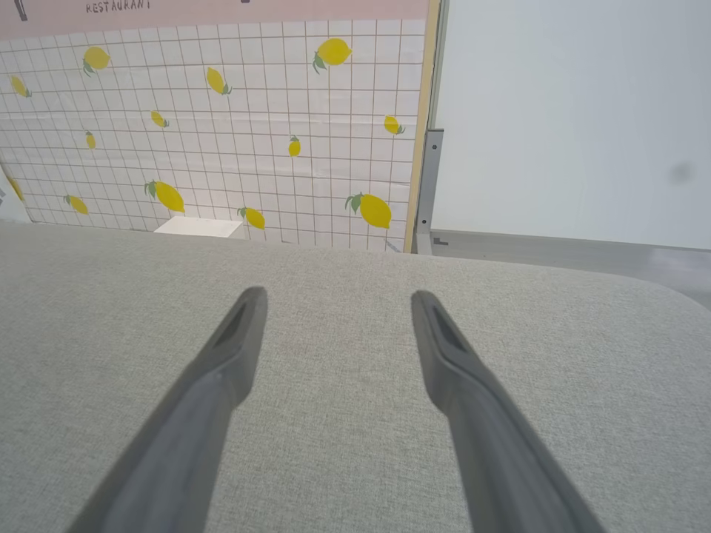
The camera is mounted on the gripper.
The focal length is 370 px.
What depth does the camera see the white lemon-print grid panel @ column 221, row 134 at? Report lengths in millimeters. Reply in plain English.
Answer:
The distance between the lens and the white lemon-print grid panel @ column 221, row 134 is 885 mm.
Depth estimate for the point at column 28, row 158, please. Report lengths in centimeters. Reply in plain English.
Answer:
The point at column 28, row 158 sits 100.4 cm from the camera.
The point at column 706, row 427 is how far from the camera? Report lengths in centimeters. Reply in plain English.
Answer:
The point at column 706, row 427 sits 25.5 cm from the camera.
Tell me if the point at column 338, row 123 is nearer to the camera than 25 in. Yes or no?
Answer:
No
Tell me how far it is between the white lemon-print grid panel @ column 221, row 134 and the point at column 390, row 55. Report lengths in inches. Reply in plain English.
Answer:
A straight line from the white lemon-print grid panel @ column 221, row 134 to the point at column 390, row 55 would be 17.2 in long.
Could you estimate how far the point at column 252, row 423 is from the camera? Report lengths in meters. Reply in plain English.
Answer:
The point at column 252, row 423 sits 0.240 m from the camera.
